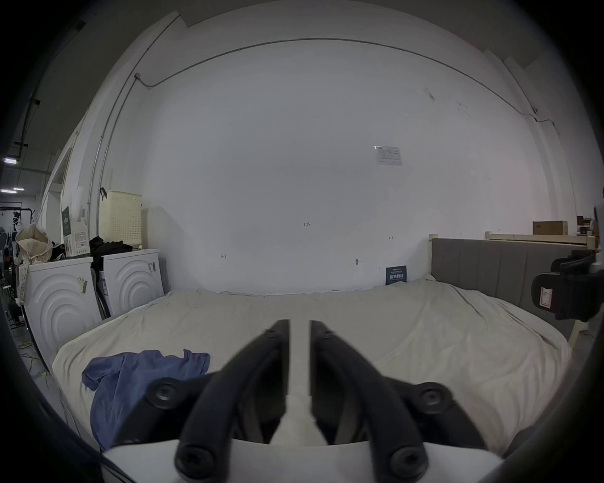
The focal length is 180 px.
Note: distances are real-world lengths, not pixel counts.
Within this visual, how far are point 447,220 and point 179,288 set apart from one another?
2.360 meters

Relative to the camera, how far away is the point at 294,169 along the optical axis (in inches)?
47.70

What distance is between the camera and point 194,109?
47.99 inches

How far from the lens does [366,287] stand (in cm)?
121.6

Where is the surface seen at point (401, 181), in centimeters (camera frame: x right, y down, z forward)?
(75.1, -46.0, 117.9)

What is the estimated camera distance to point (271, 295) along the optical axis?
44.61 inches

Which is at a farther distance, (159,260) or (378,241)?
(159,260)

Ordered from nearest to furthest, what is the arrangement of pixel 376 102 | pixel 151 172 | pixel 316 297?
pixel 316 297 < pixel 376 102 < pixel 151 172

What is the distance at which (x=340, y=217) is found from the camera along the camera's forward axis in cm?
121.2

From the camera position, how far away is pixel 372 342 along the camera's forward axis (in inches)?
20.12

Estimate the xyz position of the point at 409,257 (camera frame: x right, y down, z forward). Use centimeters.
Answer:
(80.7, 11.2, 119.5)

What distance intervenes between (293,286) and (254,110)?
144.7 cm

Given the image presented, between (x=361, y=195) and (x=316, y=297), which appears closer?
(x=316, y=297)

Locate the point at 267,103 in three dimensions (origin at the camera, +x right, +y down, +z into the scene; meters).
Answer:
(-0.293, -1.158, 1.189)

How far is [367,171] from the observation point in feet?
3.900

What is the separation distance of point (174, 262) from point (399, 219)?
185.1 cm

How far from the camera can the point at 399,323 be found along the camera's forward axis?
1.967 ft

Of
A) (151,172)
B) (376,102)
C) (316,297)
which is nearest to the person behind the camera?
(316,297)

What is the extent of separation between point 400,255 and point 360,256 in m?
0.312

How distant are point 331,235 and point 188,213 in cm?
114.0

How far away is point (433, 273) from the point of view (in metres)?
1.044

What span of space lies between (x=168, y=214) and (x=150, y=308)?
87.3 cm
